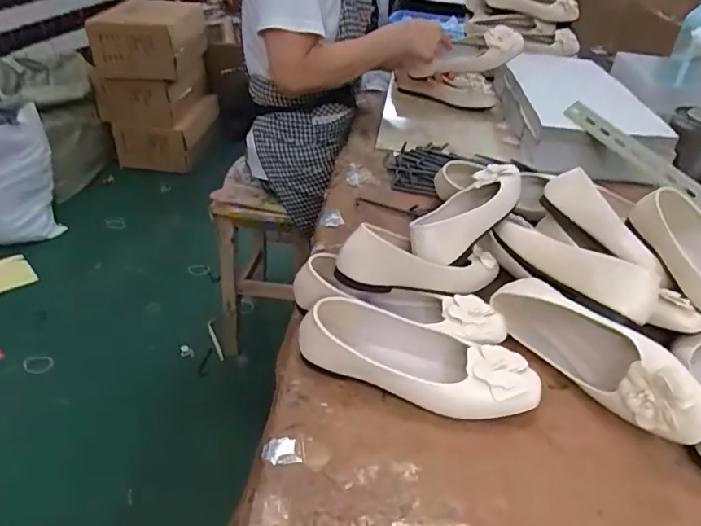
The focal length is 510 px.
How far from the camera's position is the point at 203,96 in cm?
236.3

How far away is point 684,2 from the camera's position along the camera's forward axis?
150.5 centimetres

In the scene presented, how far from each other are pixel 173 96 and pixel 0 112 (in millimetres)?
602

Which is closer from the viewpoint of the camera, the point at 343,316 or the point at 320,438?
the point at 320,438

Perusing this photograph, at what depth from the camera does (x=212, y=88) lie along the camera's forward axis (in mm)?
2407

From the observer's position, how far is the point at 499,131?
43.37 inches

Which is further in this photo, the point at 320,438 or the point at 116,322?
the point at 116,322

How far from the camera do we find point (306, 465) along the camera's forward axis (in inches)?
18.70

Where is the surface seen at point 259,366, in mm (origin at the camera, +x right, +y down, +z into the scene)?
(-256, 294, 1455)

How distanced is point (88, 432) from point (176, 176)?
119.1cm

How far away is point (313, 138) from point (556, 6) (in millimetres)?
731

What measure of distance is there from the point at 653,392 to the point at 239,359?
116.7 cm

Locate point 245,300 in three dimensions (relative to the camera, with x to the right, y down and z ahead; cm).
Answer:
(-33.6, 12.2, 166.2)

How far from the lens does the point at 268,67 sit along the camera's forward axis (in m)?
1.00

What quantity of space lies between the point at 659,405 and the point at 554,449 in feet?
0.35

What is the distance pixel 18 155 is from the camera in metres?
1.75

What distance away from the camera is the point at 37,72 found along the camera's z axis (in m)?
2.13

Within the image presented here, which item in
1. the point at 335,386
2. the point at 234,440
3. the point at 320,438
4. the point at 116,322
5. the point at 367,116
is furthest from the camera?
the point at 116,322

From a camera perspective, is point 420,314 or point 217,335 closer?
point 420,314

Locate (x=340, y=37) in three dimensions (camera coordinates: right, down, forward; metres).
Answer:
(-0.018, -0.449, 1.016)

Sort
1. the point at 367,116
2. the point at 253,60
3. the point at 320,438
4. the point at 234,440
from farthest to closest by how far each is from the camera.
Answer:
1. the point at 234,440
2. the point at 367,116
3. the point at 253,60
4. the point at 320,438

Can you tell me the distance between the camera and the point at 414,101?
1237 millimetres

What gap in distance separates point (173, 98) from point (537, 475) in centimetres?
212.1
